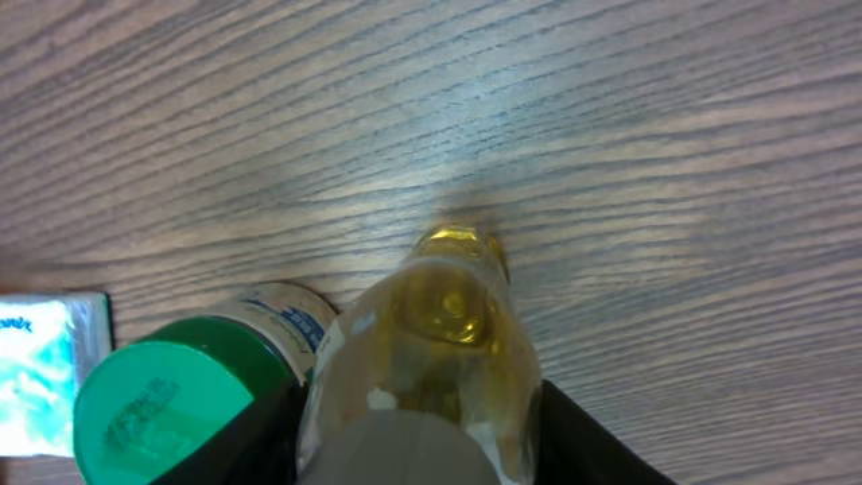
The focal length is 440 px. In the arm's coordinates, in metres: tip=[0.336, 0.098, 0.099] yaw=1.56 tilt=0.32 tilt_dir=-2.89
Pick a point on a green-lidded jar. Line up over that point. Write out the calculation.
Green-lidded jar: pixel (175, 384)
Where the gripper would land: (448, 289)
Offset right in the picture ~ -0.078 m
Offset up in the picture ~ -0.012 m
Picture right, in the arm's axes = (cos(yaw), sin(yaw)) = (cos(1.56), sin(1.56)) = (0.011, 1.000)
Picture up, in the arm's axes = (-sin(yaw), cos(yaw)) = (-1.000, 0.011)
Move = offset right * picture right + offset up * picture up = -0.078 * (0.011, 1.000) + (-0.012) * (-1.000, 0.011) = (0.011, -0.078) m
Target = tip + move = (0.336, 0.098) + (0.011, -0.078) = (0.347, 0.020) m
Length of the move = sqrt(0.011**2 + (-0.078)**2) = 0.079 m
Lined up before moving (within 0.02 m)? 0.079 >= 0.02, so no
